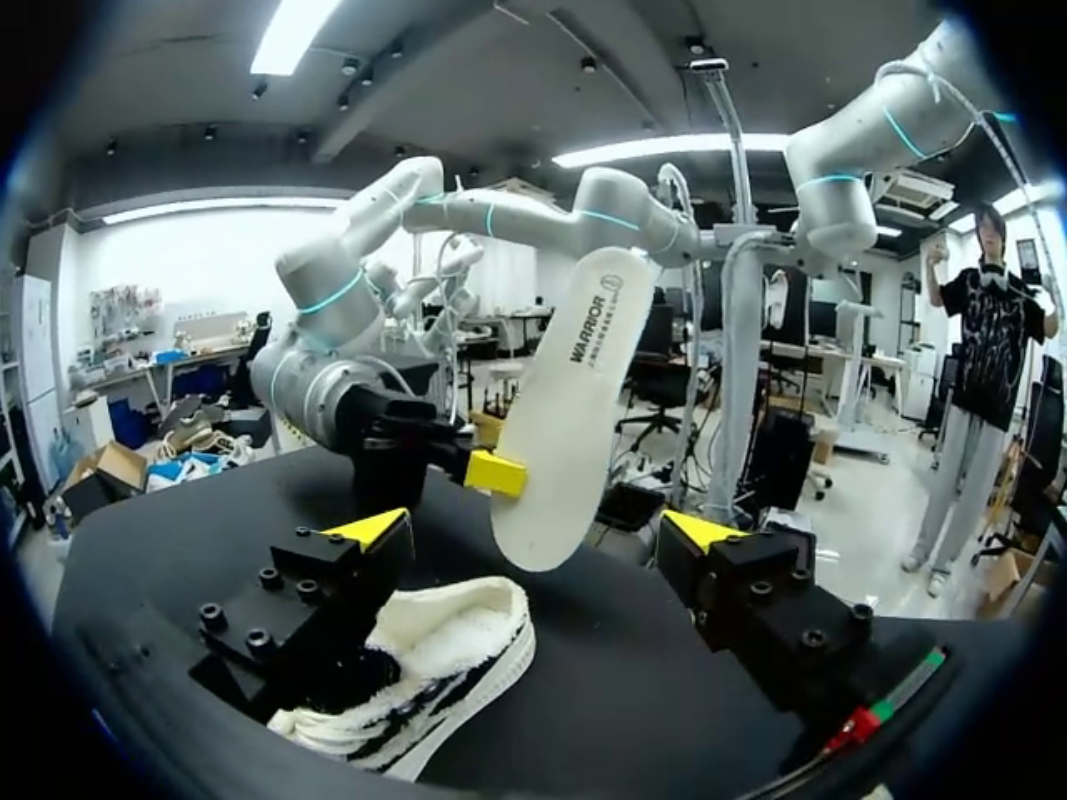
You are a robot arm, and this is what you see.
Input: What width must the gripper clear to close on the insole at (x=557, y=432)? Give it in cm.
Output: 7.1cm.
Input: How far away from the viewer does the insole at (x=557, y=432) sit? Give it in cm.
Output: 24.2cm.
